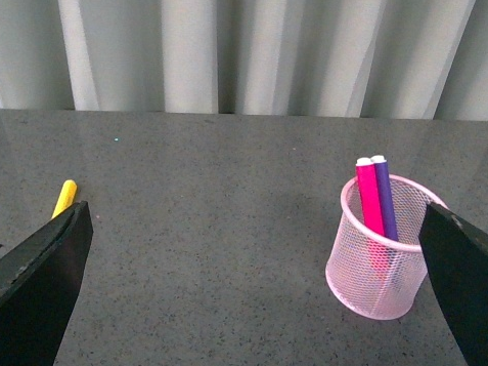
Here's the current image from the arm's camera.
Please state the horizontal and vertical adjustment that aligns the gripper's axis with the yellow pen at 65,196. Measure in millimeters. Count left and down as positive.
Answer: (176, 222)
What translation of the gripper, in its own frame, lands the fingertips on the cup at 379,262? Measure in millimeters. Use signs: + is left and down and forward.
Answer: (-122, 180, 150)
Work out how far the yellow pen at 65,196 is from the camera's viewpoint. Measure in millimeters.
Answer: 459
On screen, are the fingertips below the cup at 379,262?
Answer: no
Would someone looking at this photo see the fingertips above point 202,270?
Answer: yes
